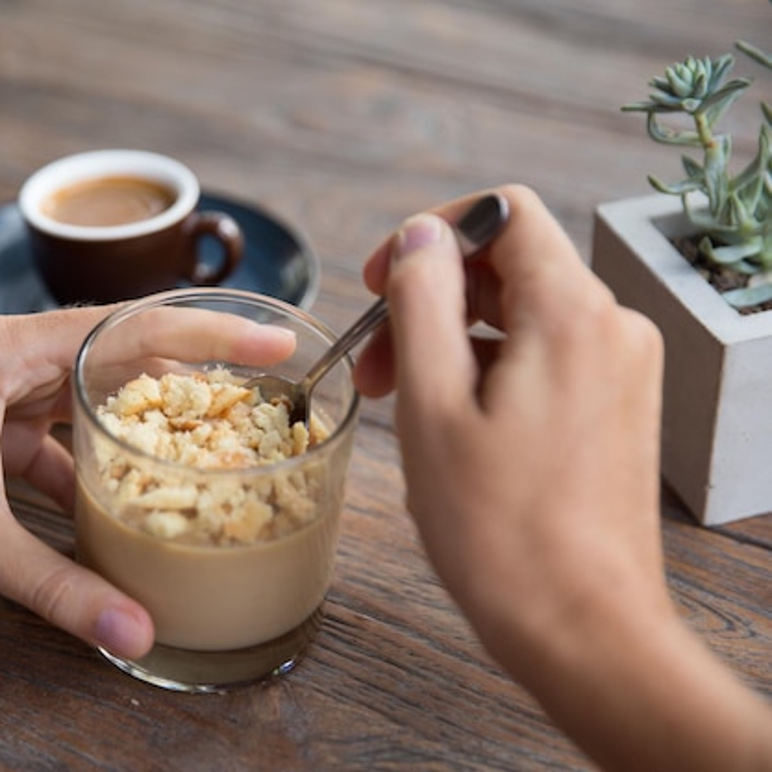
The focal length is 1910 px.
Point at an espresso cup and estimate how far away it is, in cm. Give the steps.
Location: (123, 226)
Endpoints: (21, 213), (243, 243)
Span in the image = sqrt((243 - 21)^2 + (243 - 213)^2) = 224 px
Physical span ≈ 7.9 cm
Distance = focal length * physical span / span in the image = 1910 * 7.9 / 224 = 67.4 cm
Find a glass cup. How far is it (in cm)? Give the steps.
Location: (217, 545)
Endpoints: (187, 289), (232, 685)
Span in the image = sqrt((232 - 187)^2 + (685 - 289)^2) = 399 px
Physical span ≈ 10.4 cm
Distance = focal length * physical span / span in the image = 1910 * 10.4 / 399 = 49.8 cm
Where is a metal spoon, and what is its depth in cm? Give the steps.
Location: (378, 313)
Endpoints: (265, 400), (506, 200)
Span in the image = sqrt((506 - 265)^2 + (400 - 200)^2) = 313 px
Physical span ≈ 7.8 cm
Distance = focal length * physical span / span in the image = 1910 * 7.8 / 313 = 47.6 cm
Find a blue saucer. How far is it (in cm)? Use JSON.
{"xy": [15, 284], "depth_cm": 68.9}
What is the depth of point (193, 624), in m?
0.499
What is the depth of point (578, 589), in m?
0.429
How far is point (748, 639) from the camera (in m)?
0.530
